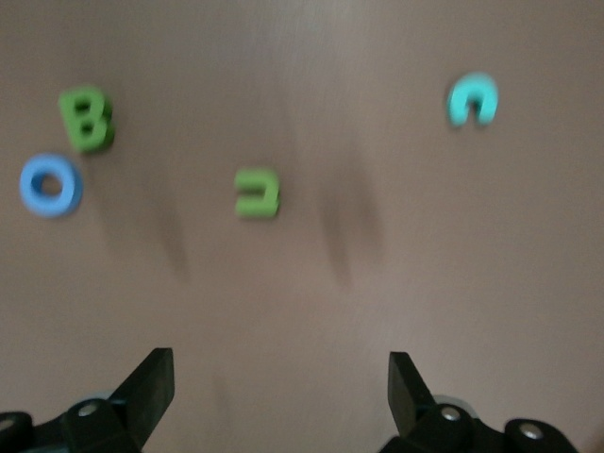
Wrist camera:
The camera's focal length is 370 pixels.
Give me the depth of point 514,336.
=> about 8 inches
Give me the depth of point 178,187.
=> about 8 inches
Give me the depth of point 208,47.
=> about 8 inches
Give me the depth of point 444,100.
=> about 8 inches
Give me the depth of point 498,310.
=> about 8 inches
